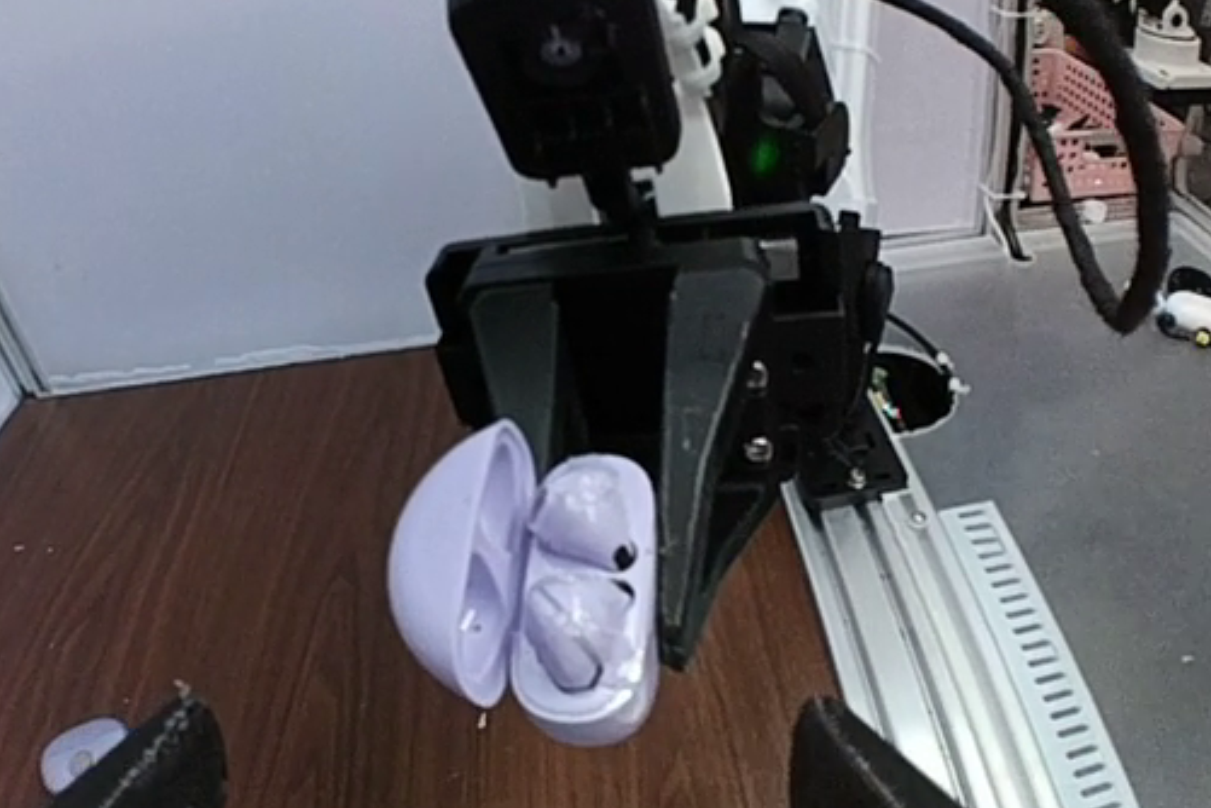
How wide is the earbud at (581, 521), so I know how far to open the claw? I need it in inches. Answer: About 0.6 inches across.
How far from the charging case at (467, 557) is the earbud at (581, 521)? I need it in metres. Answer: About 0.020 metres.
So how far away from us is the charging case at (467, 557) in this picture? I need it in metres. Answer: 0.113 metres.
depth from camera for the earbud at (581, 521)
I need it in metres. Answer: Roughly 0.122 metres from the viewpoint.
